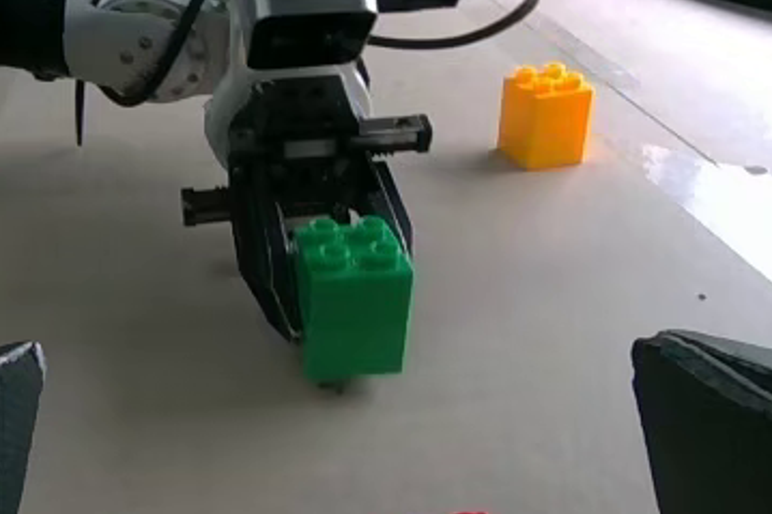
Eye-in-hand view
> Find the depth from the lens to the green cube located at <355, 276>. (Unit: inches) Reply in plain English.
9.6 inches from the camera.
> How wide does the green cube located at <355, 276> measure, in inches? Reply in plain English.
Approximately 1.3 inches.
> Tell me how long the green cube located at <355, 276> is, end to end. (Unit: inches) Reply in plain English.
About 1.8 inches.
